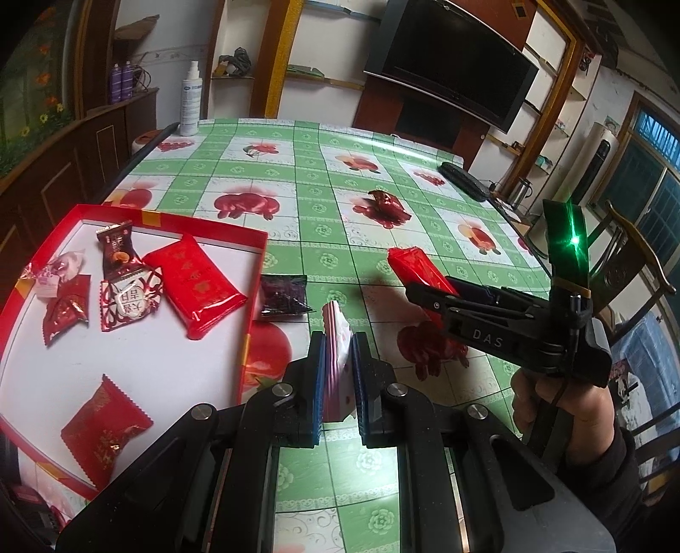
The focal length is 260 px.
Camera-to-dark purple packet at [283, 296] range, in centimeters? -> 22 centimetres
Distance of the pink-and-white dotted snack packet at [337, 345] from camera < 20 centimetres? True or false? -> True
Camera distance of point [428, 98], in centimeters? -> 135 centimetres
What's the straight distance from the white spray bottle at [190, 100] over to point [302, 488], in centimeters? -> 64 centimetres
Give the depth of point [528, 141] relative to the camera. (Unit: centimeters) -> 165 centimetres
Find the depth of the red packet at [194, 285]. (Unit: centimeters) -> 19 centimetres
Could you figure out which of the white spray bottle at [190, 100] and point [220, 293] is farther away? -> The white spray bottle at [190, 100]
